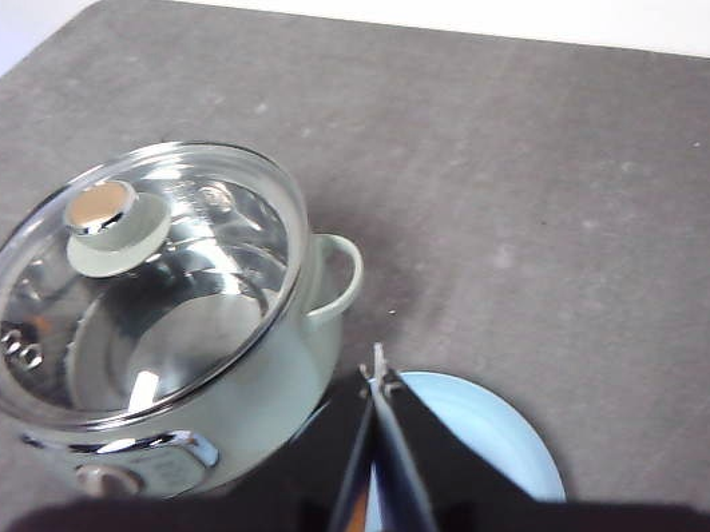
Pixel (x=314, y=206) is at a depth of 24.2 inches.
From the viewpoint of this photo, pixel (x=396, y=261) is 21.8 inches away.
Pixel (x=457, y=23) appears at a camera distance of 29.8 inches.
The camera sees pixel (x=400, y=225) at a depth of 22.8 inches.
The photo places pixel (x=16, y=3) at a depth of 43.3 inches.
